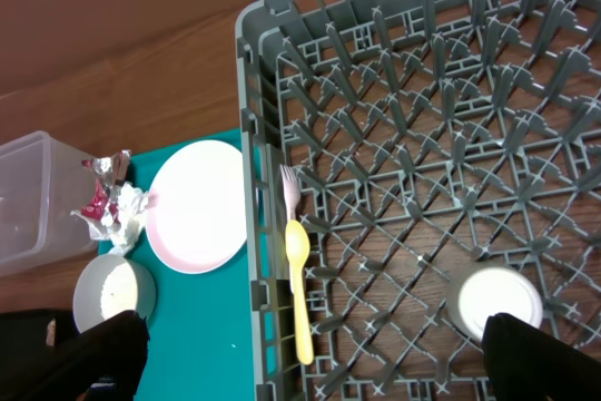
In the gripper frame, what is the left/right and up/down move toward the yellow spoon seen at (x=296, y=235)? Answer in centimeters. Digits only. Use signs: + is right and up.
(-2, -13)
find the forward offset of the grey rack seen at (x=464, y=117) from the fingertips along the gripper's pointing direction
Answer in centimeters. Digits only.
34
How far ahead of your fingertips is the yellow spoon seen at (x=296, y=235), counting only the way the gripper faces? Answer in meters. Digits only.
0.28
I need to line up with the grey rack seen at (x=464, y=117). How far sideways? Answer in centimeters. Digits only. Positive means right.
+17
